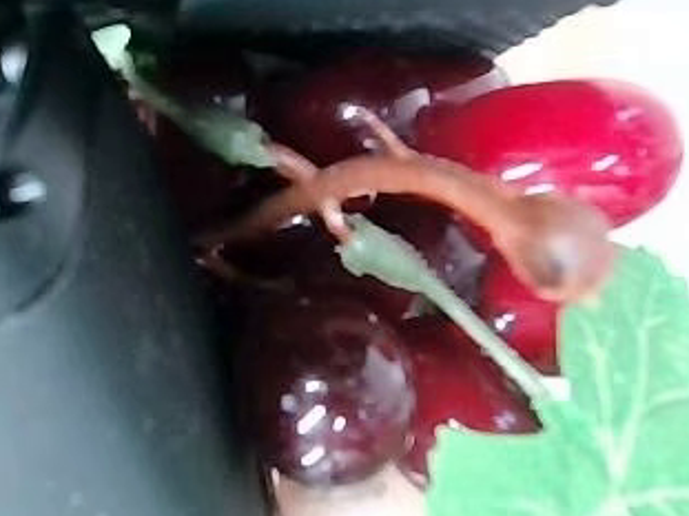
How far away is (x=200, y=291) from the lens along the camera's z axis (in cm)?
7.3

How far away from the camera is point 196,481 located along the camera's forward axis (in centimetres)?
7.1

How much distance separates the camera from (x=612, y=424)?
0.087 meters

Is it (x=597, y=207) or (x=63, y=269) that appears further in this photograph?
(x=597, y=207)

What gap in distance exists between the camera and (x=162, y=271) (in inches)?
2.55

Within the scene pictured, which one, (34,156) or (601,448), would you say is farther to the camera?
(601,448)

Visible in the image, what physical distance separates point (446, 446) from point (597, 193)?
0.036 meters

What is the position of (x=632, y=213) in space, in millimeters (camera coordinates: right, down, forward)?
(36, -6, 93)

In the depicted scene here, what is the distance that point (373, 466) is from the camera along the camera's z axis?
0.256ft

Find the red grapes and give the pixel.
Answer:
[557, 147]

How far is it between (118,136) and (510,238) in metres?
0.044

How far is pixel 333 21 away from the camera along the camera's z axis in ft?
0.211

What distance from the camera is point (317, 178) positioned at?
81 mm

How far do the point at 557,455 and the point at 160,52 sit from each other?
0.067 metres

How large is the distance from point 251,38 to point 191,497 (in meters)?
0.052

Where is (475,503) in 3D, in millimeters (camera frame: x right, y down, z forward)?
(15, 29, 81)

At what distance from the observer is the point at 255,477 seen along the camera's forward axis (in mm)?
85
